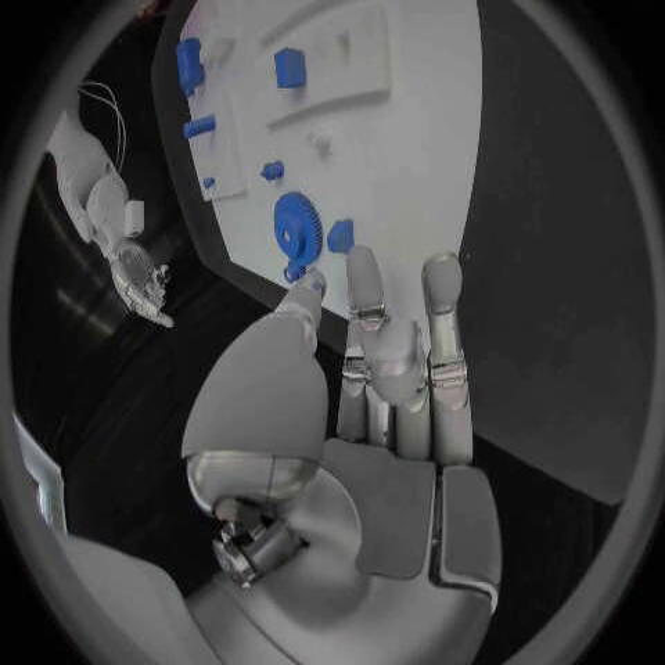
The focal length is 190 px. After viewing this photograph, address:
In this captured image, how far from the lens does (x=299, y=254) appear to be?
0.179 metres

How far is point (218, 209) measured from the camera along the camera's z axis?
10.56 inches

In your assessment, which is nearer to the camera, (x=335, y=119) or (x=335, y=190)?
(x=335, y=119)

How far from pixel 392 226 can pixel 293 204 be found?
90 mm

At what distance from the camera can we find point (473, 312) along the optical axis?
0.126 m

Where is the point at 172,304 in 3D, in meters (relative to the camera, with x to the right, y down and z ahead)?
(-1.184, -0.161, 1.075)

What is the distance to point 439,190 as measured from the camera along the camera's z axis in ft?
0.314

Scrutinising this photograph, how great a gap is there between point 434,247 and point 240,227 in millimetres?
268

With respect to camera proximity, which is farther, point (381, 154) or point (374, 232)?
point (374, 232)

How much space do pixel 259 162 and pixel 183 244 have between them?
132.7 centimetres

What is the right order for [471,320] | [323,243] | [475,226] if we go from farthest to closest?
[323,243] → [471,320] → [475,226]

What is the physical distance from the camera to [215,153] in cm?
17.5

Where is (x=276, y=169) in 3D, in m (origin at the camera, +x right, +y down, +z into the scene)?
(-0.054, -0.119, 0.146)

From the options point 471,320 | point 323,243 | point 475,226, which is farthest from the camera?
point 323,243

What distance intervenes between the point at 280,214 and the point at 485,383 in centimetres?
23.8

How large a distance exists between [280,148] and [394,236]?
122mm

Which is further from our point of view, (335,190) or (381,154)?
(335,190)

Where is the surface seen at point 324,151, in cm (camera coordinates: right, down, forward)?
(-0.8, -11.1, 12.2)

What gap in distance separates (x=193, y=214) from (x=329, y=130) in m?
0.466

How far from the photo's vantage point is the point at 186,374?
77.5 centimetres

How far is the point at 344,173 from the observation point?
0.410ft

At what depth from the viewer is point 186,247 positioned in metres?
1.038

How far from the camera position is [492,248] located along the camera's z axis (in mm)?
95
